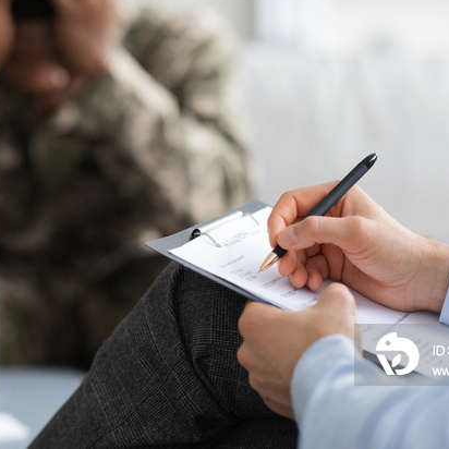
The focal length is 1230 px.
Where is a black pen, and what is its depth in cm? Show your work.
Location: (327, 203)
Edges: (259, 270), (375, 154)
Size in the image = √((375 - 259)² + (270 - 154)²) = 164 px
Actual size ≈ 13.2 cm
Distance from the camera = focal length × actual size / size in the image = 1230 × 13.2 / 164 = 99.0 cm
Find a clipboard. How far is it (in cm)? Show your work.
Location: (219, 238)
Edges: (150, 249), (257, 225)
Size in the image = √((257 - 150)² + (249 - 225)²) = 110 px
Actual size ≈ 8.9 cm
Distance from the camera = focal length × actual size / size in the image = 1230 × 8.9 / 110 = 99.5 cm
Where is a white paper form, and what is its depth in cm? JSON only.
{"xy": [294, 299], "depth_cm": 93.5}
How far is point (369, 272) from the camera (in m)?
0.975
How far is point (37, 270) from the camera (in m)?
1.882
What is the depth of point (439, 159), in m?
1.875
